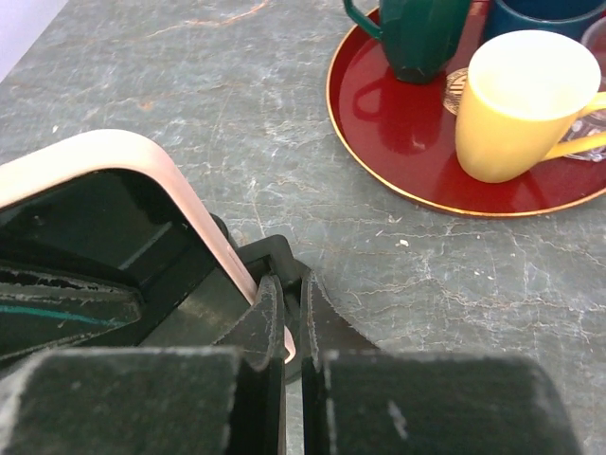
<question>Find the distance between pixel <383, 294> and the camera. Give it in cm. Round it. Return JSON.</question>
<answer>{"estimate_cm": 31}</answer>
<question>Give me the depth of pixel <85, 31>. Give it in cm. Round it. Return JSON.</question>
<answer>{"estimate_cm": 54}</answer>
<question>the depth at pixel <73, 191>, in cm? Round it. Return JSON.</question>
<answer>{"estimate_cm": 8}</answer>
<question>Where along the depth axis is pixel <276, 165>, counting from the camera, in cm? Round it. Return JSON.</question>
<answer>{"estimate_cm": 39}</answer>
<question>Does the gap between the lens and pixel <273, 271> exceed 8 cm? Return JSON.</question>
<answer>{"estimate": true}</answer>
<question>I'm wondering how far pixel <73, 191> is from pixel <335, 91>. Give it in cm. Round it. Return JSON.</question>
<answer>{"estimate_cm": 36}</answer>
